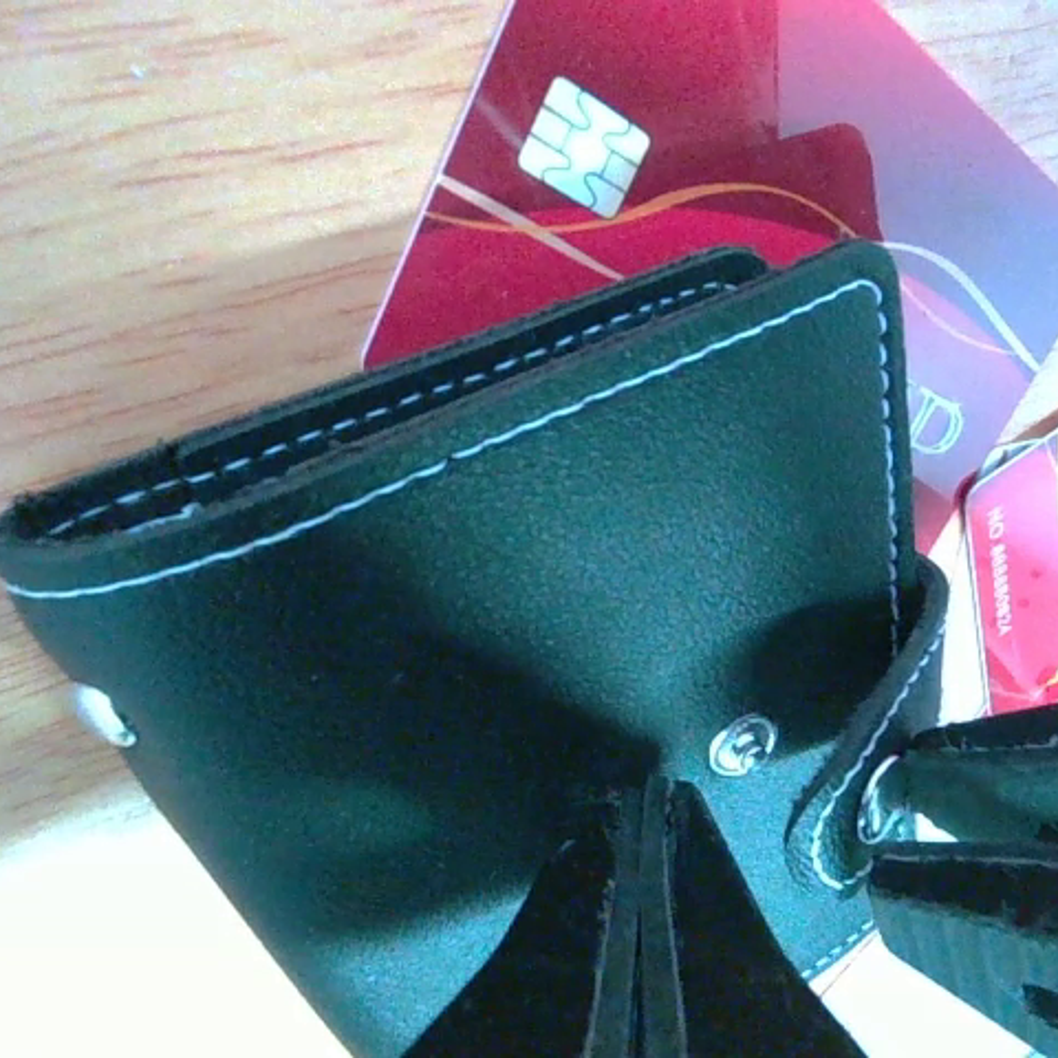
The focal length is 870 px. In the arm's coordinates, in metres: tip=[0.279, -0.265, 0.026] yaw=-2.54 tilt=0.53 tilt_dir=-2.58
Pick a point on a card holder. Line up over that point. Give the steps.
Card holder: pixel (408, 611)
Spot straight below the gripper: (576, 743)
Offset right in the image ≈ -0.022 m
Offset up in the image ≈ 0.036 m
Image right, in the arm's axes = (cos(yaw), sin(yaw)) = (cos(-2.54), sin(-2.54)) = (-0.824, -0.566)
Image up, in the arm's axes = (-sin(yaw), cos(yaw)) = (0.566, -0.824)
Move = offset right × image right + offset up × image up = -0.022 × (-0.824, -0.566) + 0.036 × (0.566, -0.824) = (0.039, -0.017) m
New position = tip + move = (0.279, -0.265) + (0.039, -0.017) = (0.318, -0.282) m
Distance to move = √(0.039² + (-0.017)²) = 0.043 m
Lined up before moving (within 0.02 m)? 0.043 ≥ 0.02, so no
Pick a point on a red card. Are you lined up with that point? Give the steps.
Red card: pixel (638, 133)
Spot straight below the gripper: (576, 743)
Offset right in the image ≈ 0.007 m
Offset up in the image ≈ 0.069 m
Image right, in the arm's axes = (cos(yaw), sin(yaw)) = (cos(-2.54), sin(-2.54)) = (-0.824, -0.566)
Image up, in the arm's axes = (-sin(yaw), cos(yaw)) = (0.566, -0.824)
Move = offset right × image right + offset up × image up = 0.007 × (-0.824, -0.566) + 0.069 × (0.566, -0.824) = (0.033, -0.061) m
New position = tip + move = (0.279, -0.265) + (0.033, -0.061) = (0.312, -0.326) m
Distance to move = √(0.033² + (-0.061)²) = 0.069 m
Lined up (within 0.02 m)? 0.069 ≥ 0.02, so no
